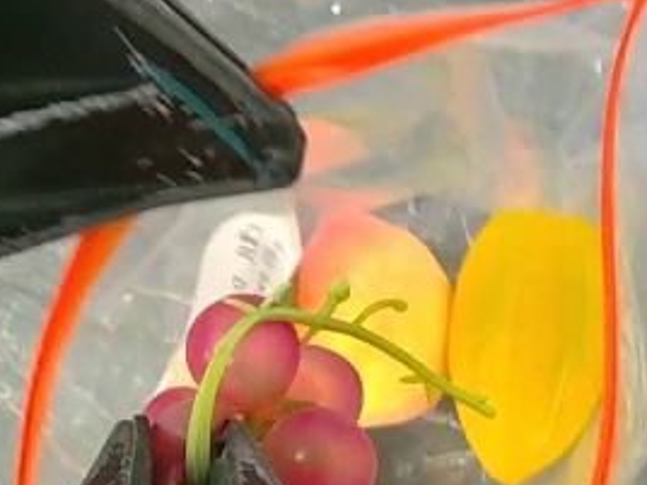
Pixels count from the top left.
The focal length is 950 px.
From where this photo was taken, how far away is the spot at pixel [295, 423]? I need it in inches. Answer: approximately 5.9 in
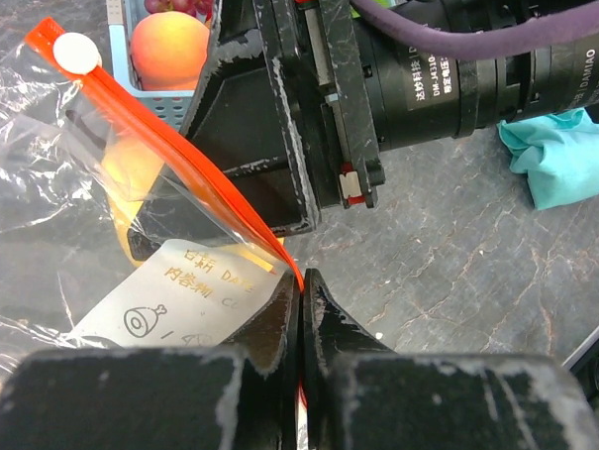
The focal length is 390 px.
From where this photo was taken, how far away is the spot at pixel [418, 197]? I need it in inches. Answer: approximately 17.0 in
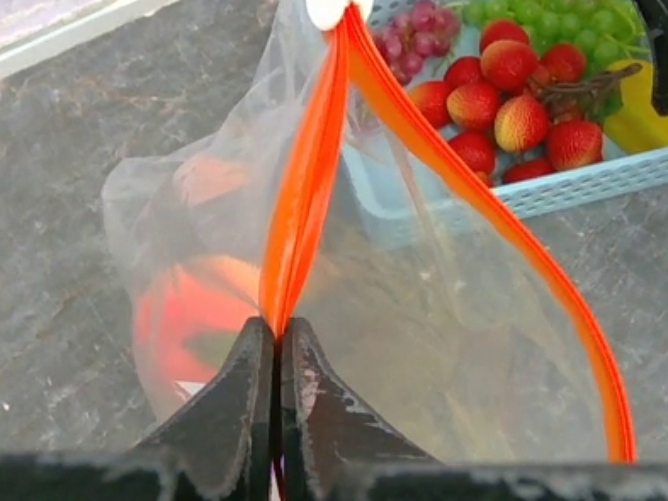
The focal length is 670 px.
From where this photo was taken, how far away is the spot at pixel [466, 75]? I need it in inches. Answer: approximately 20.3 in
